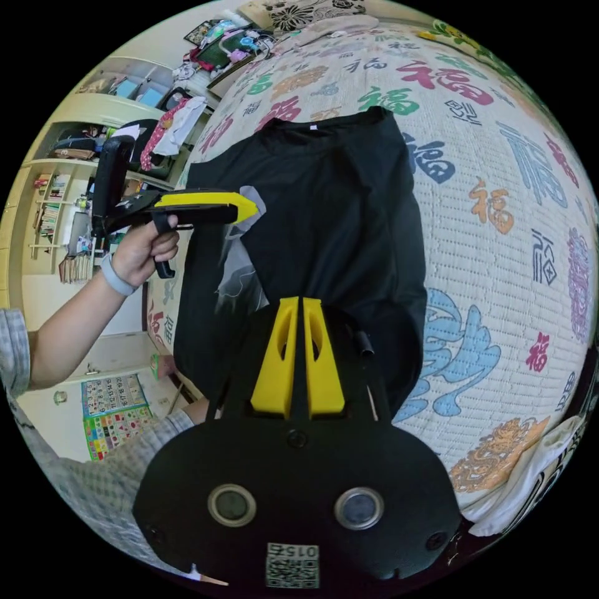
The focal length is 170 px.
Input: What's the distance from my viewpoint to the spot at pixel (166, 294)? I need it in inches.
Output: 18.2 in
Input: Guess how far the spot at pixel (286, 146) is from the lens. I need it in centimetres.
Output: 22.7 cm
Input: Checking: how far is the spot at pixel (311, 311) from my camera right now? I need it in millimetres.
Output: 107 mm
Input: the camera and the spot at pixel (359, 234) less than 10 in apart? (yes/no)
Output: Yes
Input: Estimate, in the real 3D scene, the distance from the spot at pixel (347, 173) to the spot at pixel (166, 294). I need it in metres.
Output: 0.573 m
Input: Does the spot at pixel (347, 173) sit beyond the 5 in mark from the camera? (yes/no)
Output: Yes
